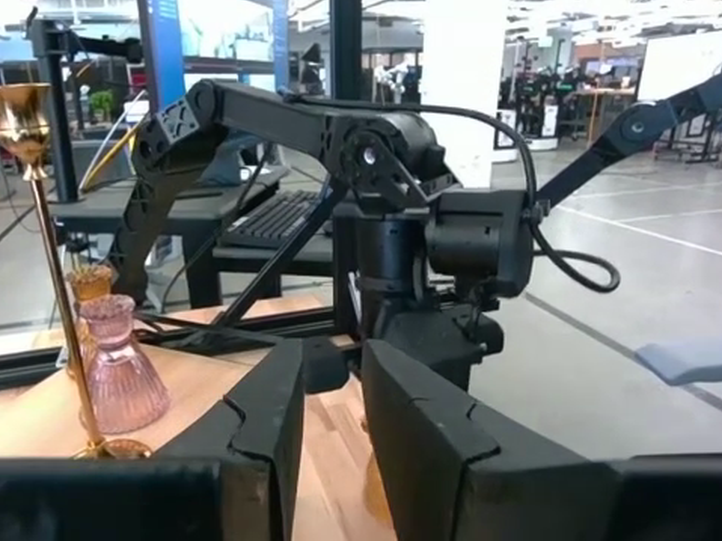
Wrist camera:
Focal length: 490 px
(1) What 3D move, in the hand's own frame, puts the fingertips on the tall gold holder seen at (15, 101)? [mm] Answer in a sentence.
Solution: Measured from the fingertips in the tool frame, the tall gold holder seen at (15, 101) lies 140 mm to the left, 54 mm up and 146 mm forward.
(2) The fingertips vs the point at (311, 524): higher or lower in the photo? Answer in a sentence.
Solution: The fingertips are higher in the photo.
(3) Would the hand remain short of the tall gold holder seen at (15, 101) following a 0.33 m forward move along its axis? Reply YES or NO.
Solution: NO
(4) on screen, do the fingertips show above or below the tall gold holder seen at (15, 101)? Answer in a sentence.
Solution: In the image, the fingertips are below the tall gold holder seen at (15, 101).
